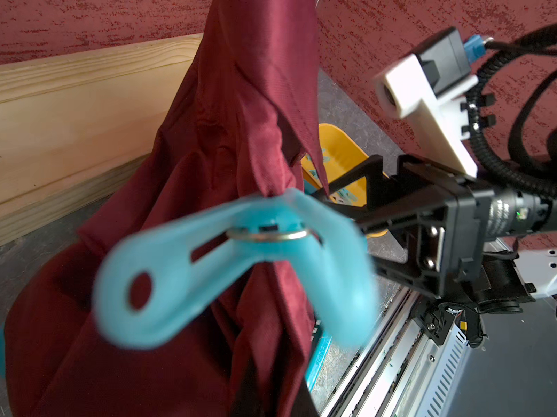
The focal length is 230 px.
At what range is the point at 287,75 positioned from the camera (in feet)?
0.253

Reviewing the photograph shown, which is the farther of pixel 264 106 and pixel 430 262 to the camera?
pixel 430 262

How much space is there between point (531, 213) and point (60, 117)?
2.004 feet

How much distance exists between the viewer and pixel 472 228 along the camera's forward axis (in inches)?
5.72

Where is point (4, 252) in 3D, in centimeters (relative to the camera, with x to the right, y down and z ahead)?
(-35.3, 5.3, 29.0)

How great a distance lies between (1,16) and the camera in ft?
1.124

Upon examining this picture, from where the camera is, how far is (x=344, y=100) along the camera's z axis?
714mm

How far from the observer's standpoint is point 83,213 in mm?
341

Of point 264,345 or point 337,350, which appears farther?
point 337,350

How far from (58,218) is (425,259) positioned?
445 mm

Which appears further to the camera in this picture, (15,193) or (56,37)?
(56,37)

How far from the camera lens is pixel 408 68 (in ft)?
0.470

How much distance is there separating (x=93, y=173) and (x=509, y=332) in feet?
2.717

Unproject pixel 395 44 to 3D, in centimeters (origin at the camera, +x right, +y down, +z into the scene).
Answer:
(31.1, -41.1, 63.1)

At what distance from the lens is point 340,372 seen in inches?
14.39

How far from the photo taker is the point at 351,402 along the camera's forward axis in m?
0.355

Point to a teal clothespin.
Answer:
[230, 267]

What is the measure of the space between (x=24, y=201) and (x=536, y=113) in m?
0.906
